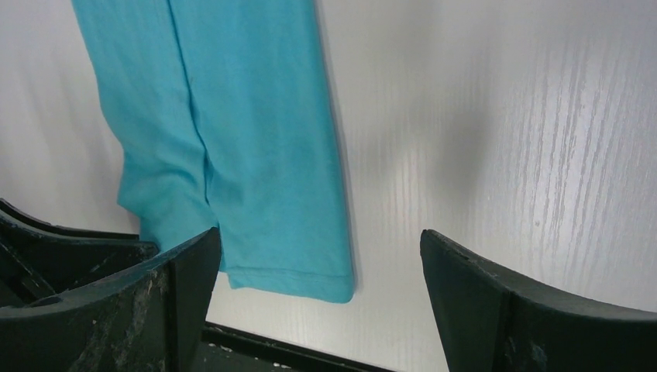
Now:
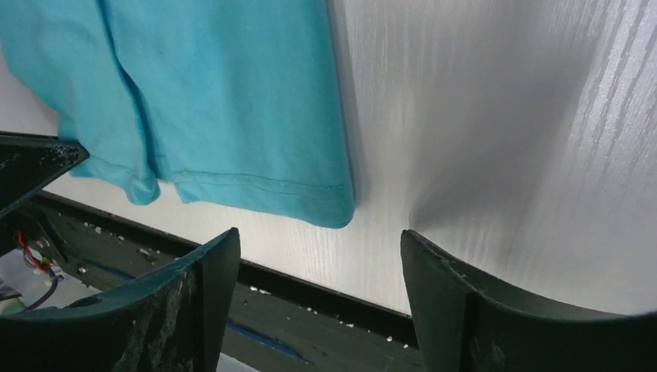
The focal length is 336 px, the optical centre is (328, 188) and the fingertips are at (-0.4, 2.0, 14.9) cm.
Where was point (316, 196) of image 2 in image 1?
[330, 282]
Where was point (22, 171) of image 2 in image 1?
[113, 268]
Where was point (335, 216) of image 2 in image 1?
[343, 294]
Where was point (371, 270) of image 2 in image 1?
[368, 336]
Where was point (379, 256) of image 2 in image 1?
[374, 325]
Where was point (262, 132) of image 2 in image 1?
[297, 242]
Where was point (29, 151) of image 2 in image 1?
[122, 250]
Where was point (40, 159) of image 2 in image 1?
[128, 255]
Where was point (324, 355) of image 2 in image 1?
out of view
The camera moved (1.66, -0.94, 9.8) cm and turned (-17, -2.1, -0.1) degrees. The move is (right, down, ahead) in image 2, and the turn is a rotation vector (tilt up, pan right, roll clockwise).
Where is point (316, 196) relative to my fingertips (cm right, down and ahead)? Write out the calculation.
Match in image 1: (330, 282)
Lens distortion: small
With the camera's turn undone = (330, 282) rotated by (17, 2.1, 0.1) degrees = (342, 180)
Shift in x = 342 - 316 = 26 px
Pixels from centre = 342 - 328 = 14 px
Depth = (focal length × move right - pixels from centre × move ahead) / shift = (336 × 1.66 - 14 × 9.8) / 26 = (557.76 - 137.2) / 26 = 420.56 / 26 = 16.2 cm
Right of the camera = (x - centre x) × depth / focal length = (316 - 328) × 16.2 / 336 = -0.6 cm
Down from the camera = (y - centre y) × depth / focal length = (196 - 188) × 16.2 / 336 = 0.4 cm
Offset = (right, down, depth) - fingertips = (-0.6, 0.4, 16.2) - (-0.4, 2.0, 14.9) = (-0.2, -1.6, 1.3) cm
If I closed now, would that point be between the fingertips? no
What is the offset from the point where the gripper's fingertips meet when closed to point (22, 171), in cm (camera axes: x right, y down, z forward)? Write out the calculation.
Match in image 1: (113, 268)
Lens distortion: small
With the camera's turn undone = (113, 268) rotated by (17, 2.1, 0.1) degrees = (135, 166)
Shift in x = 135 - 22 = 113 px
Pixels from centre = 135 - 328 = -193 px
Depth = (focal length × move right - pixels from centre × move ahead) / shift = (336 × 1.66 - (-193) × 9.8) / 113 = (557.76 - (-1891.4)) / 113 = 2449.16 / 113 = 21.7 cm
Right of the camera ≈ -20.1 cm
Down from the camera ≈ -1.1 cm
Offset = (right, down, depth) - fingertips = (-20.1, -1.1, 21.7) - (-0.4, 2.0, 14.9) = (-19.7, -3.1, 6.8) cm
If I closed now, would that point be between the fingertips? no
